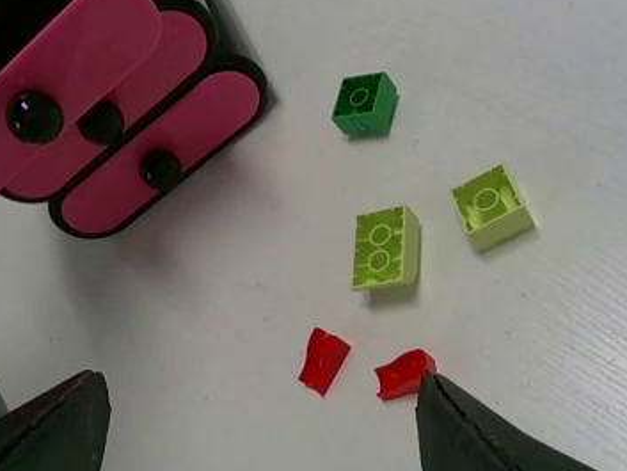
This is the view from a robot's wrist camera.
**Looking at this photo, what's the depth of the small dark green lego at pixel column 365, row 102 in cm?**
Somewhere near 45.0 centimetres.

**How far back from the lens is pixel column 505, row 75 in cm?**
Depth: 42.8 centimetres.

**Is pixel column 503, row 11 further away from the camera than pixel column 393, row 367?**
yes

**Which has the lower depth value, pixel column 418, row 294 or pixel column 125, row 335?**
Pixel column 418, row 294 is in front.

